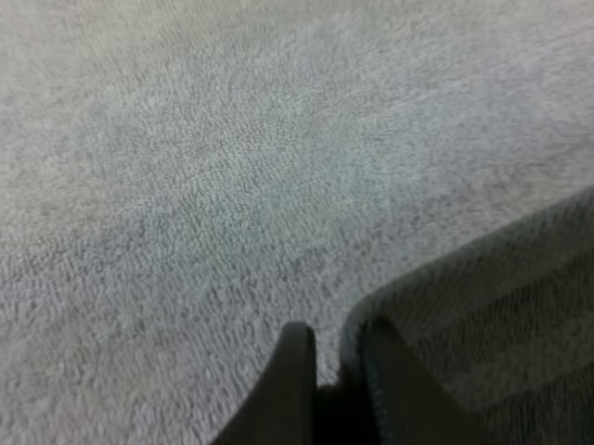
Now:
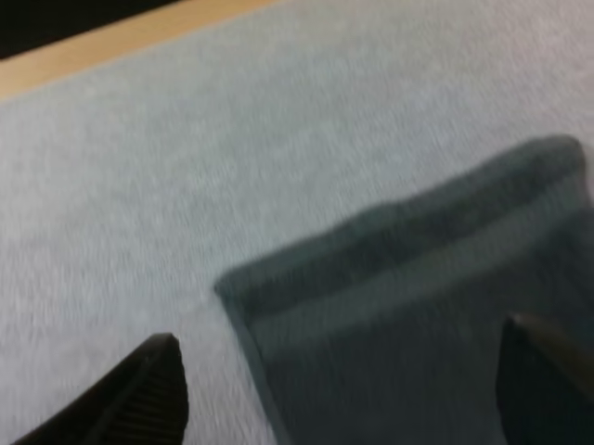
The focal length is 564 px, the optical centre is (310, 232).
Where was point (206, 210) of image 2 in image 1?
[135, 151]
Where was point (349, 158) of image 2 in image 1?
[379, 74]
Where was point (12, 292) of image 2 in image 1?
out of view
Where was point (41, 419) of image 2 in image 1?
out of view
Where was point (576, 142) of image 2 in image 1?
out of view
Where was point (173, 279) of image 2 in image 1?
[72, 273]
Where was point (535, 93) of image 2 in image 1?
out of view
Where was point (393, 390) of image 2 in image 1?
out of view
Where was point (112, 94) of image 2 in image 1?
out of view
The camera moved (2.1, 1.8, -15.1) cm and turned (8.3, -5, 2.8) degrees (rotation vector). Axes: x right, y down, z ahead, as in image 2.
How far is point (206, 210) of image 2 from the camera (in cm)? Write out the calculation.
Same point in image 1: (135, 151)
Lens distortion: small
With the camera's turn undone = (135, 151) rotated by (-8.3, 5, -2.8) degrees = (187, 241)
Disparity in y = 241 - 210 = 31 px
Pixels from centre = 241 - 232 = 9 px
Depth = (focal length * move down - pixels from centre * move ahead) / disparity = (564 * 1.8 - 9 * (-15.1)) / 31 = (1015.2 - (-135.9)) / 31 = 1151.1 / 31 = 37.1 cm
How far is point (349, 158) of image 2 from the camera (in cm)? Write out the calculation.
Same point in image 1: (379, 74)
Lens distortion: small
With the camera's turn undone = (379, 74) rotated by (-8.3, 5, -2.8) degrees = (421, 153)
Disparity in x = 421 - 349 = 72 px
Pixels from centre = 421 - 310 = 111 px
Depth = (focal length * move right - pixels from centre * move ahead) / disparity = (564 * 2.1 - 111 * (-15.1)) / 72 = (1184.4 - (-1676.1)) / 72 = 2860.5 / 72 = 39.7 cm
